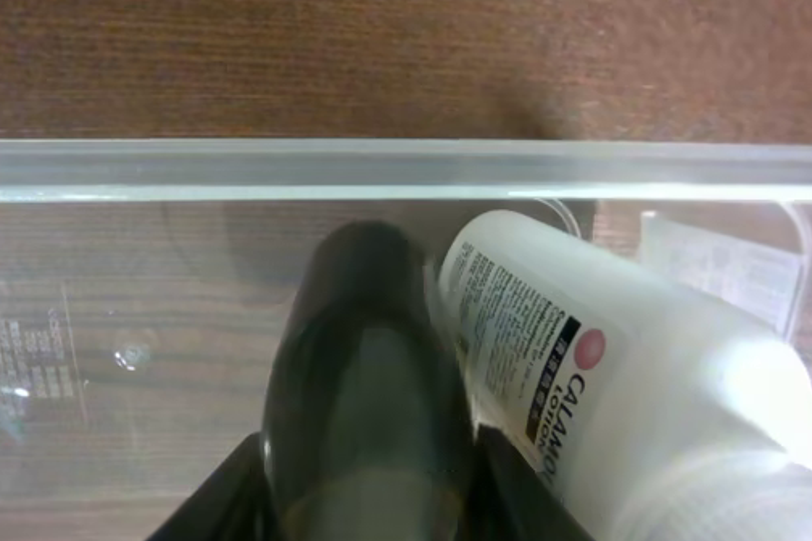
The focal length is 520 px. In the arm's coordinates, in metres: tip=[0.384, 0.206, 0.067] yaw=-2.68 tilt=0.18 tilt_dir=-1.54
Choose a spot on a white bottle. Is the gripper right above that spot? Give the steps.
White bottle: at (643, 392)
Where the gripper would land: (334, 318)
Error right in the image ≈ 0.039 m
Error up in the image ≈ 0.024 m, ignoring height (the point only appears below the landing spot because of the viewpoint)
Image right, in the arm's axes = (cos(yaw), sin(yaw)) = (cos(-2.68), sin(-2.68)) = (-0.895, -0.445)
Image up, in the arm's axes = (-sin(yaw), cos(yaw)) = (0.445, -0.895)
Move = error right × image right + error up × image up = 0.039 × (-0.895, -0.445) + 0.024 × (0.445, -0.895) = (-0.024, -0.039) m
Goal = tip + move = (0.384, 0.206) + (-0.024, -0.039) = (0.360, 0.167) m
Length of the move = √((-0.024)² + (-0.039)²) = 0.046 m
Lined up (within 0.02 m)? 0.046 ≥ 0.02, so no
